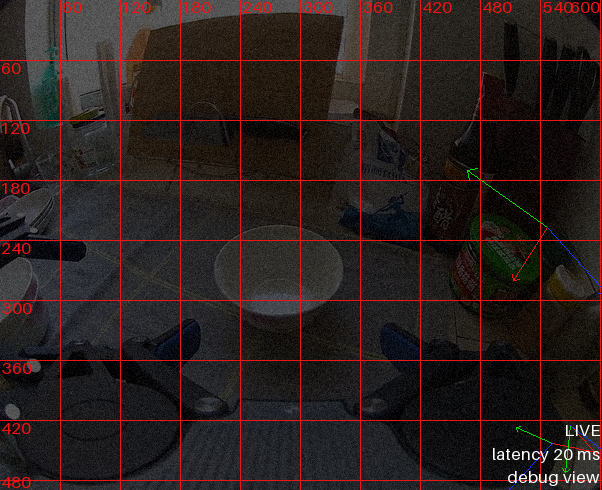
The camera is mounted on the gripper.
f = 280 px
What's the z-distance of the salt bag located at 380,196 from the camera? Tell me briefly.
About 13.3in from the camera.
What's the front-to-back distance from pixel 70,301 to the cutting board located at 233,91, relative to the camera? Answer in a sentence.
Depth difference is 3.7in.
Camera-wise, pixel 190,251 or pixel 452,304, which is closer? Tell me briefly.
Pixel 452,304, I think.
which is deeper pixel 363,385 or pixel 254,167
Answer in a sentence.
Pixel 254,167 is farther.
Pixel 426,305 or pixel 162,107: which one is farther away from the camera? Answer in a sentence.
Pixel 162,107 lies farther out.
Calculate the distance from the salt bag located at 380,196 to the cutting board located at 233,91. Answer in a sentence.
That's roughly 10.1in.
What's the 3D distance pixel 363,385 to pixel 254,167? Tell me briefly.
Approximately 12.2in.
